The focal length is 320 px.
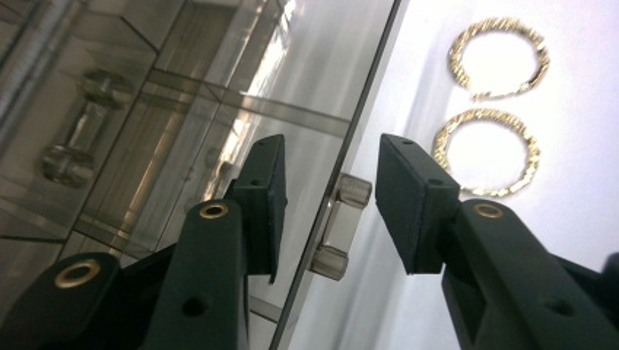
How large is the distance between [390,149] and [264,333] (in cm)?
10.8

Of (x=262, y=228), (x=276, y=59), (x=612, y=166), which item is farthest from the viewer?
(x=276, y=59)

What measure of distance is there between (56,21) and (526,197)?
17.8cm

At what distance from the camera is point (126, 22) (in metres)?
0.100

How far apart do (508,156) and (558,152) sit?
0.066 feet

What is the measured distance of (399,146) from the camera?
94mm

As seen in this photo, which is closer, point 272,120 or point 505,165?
point 505,165

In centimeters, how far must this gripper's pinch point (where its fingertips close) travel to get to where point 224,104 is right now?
7.6

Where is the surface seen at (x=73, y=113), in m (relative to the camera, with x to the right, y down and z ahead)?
(-0.068, -0.018, 0.091)

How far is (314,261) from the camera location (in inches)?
3.95

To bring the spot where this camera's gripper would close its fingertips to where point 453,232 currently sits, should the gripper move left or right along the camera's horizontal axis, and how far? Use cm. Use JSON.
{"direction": "right", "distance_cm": 2.8}

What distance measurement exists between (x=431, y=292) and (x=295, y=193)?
78 millimetres

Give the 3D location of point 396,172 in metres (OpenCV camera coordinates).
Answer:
(0.025, -0.001, 0.090)

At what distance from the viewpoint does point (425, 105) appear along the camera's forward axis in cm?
16.1

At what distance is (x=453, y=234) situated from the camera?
0.239 feet

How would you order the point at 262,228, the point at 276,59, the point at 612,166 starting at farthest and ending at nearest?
1. the point at 276,59
2. the point at 612,166
3. the point at 262,228

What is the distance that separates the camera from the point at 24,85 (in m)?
0.078

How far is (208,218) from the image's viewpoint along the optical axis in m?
0.073

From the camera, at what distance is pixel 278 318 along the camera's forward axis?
149mm

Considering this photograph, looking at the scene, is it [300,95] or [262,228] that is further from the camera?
[300,95]

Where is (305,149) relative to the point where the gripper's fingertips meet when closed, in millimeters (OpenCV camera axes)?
(-7, -9, 62)

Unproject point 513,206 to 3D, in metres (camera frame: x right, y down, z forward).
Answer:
(0.090, 0.014, 0.139)

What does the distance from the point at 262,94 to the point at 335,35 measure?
0.180ft

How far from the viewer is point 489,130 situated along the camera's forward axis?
0.493ft

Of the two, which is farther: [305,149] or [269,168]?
[305,149]

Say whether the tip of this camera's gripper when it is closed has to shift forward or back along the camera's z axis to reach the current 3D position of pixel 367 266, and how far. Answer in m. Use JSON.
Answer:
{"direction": "forward", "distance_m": 0.039}

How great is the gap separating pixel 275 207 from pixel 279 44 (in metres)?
0.139
